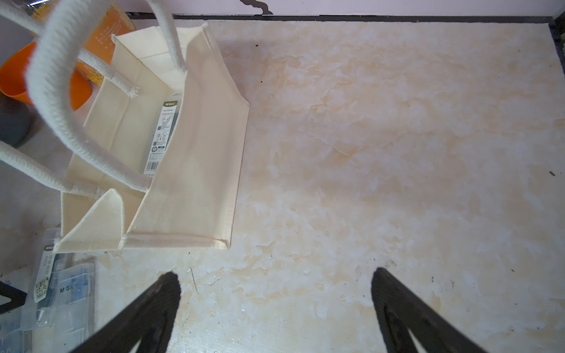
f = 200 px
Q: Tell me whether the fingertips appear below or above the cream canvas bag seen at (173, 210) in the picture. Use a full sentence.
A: In the picture, the fingertips are below the cream canvas bag seen at (173, 210).
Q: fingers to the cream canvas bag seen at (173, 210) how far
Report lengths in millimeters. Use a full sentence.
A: The straight-line distance between the gripper tips and the cream canvas bag seen at (173, 210) is 152 mm.
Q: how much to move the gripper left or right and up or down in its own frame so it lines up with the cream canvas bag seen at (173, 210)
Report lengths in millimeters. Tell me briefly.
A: The gripper should go 107 mm left and 36 mm down.
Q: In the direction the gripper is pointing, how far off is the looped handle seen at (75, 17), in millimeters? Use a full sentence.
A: Looking down the gripper's axis, the fingertips are behind the looped handle seen at (75, 17) by 38 mm.
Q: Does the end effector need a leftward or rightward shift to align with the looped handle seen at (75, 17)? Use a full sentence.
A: In this image, the looped handle seen at (75, 17) sits on the gripper's left.
